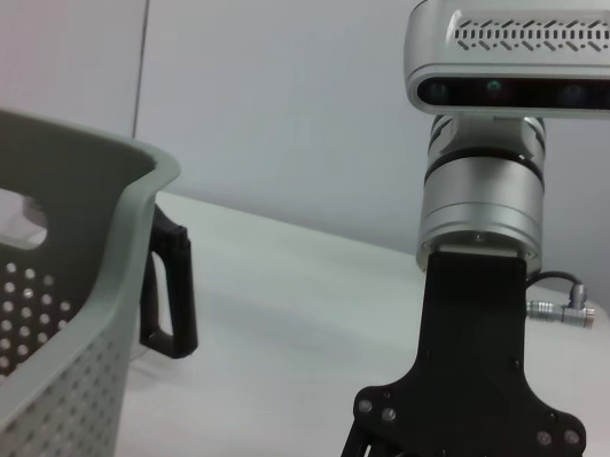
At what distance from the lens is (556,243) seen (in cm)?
80.3

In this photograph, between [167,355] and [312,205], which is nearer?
[167,355]

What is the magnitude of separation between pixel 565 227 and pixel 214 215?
1.304ft

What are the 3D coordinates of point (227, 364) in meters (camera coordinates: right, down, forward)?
(-0.057, 0.100, 0.509)

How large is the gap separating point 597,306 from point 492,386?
0.570 meters

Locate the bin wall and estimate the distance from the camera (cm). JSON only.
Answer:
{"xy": [37, 304], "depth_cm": 32.7}

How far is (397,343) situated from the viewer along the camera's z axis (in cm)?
59.8

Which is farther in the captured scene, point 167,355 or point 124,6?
point 124,6

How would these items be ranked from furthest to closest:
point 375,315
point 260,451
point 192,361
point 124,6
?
point 124,6
point 375,315
point 192,361
point 260,451

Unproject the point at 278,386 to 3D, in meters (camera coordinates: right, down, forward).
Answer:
(-0.019, 0.113, 0.496)

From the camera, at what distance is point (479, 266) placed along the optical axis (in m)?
0.316

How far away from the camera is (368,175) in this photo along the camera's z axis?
2.724 ft

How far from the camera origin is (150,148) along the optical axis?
29.4cm

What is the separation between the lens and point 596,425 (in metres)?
0.535

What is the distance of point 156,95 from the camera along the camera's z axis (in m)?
0.837

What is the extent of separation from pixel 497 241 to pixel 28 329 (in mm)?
224

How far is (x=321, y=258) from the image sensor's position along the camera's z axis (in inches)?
29.65

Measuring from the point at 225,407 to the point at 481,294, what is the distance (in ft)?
0.716
